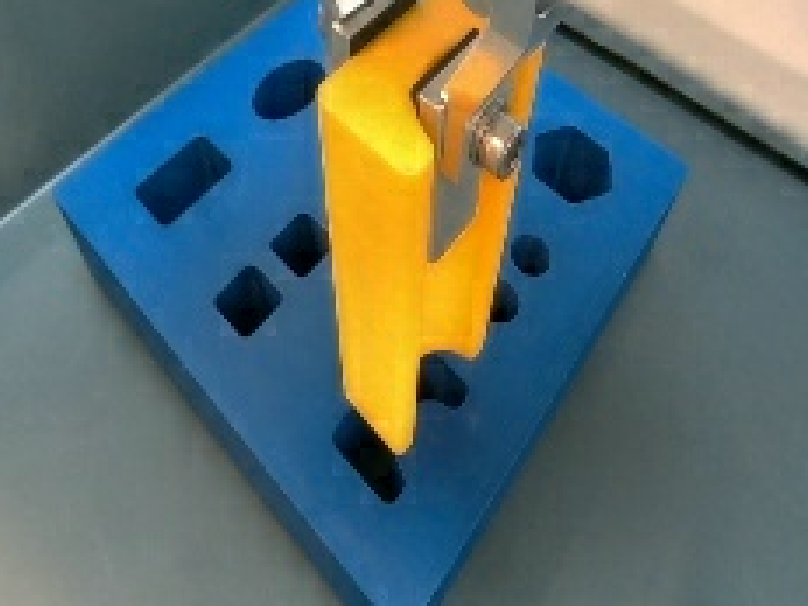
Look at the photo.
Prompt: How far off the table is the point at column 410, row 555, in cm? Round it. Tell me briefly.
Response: Its height is 5 cm.

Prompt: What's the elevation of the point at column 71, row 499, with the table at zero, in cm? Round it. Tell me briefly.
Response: It's 0 cm up.

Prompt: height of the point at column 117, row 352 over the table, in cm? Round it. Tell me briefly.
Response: Its height is 0 cm.

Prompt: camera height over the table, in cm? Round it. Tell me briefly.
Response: It's 24 cm up.

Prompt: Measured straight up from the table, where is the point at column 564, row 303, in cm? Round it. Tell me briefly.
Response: Its height is 5 cm.

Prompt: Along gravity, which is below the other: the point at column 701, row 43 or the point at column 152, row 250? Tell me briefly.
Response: The point at column 152, row 250 is lower.

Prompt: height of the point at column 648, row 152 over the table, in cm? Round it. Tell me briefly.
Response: It's 5 cm up.

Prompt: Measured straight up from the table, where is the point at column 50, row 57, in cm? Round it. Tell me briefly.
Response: It's 4 cm up.

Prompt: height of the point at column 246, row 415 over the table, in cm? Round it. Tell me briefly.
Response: It's 5 cm up.

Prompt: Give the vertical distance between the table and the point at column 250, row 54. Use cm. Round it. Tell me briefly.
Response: It's 5 cm up.

